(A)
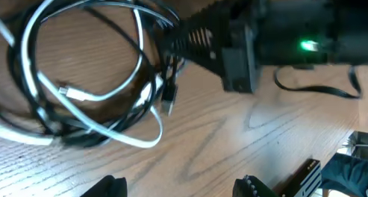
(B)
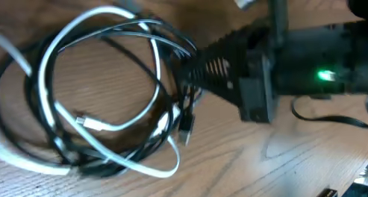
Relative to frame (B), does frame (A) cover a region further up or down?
down
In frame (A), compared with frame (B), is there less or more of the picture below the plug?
more
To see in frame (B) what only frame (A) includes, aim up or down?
down
